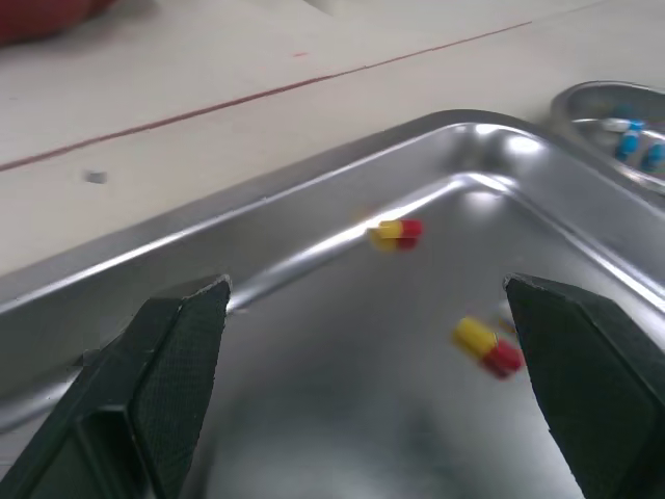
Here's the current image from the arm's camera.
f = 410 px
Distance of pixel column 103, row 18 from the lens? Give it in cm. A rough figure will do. 26 cm
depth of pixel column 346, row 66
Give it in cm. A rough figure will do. 25 cm
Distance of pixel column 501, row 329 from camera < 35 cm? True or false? true
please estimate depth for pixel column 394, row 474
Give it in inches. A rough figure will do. 4 in
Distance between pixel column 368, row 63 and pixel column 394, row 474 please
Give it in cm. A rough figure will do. 23 cm
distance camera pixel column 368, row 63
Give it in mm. 259 mm
